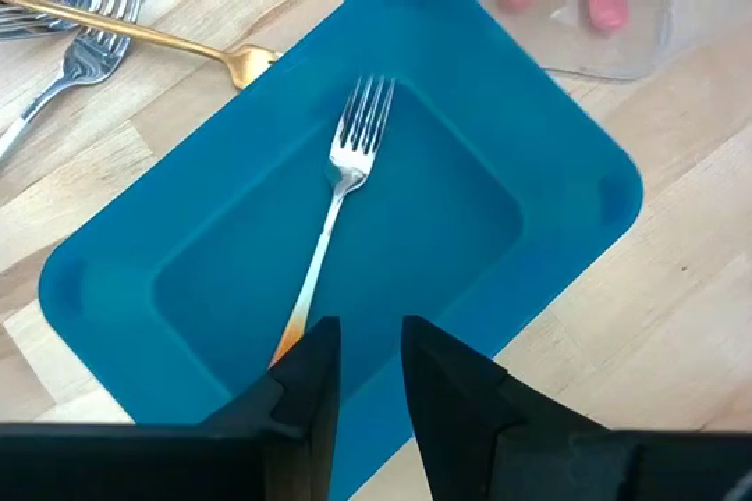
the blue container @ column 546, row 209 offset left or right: Right by 0.09 meters
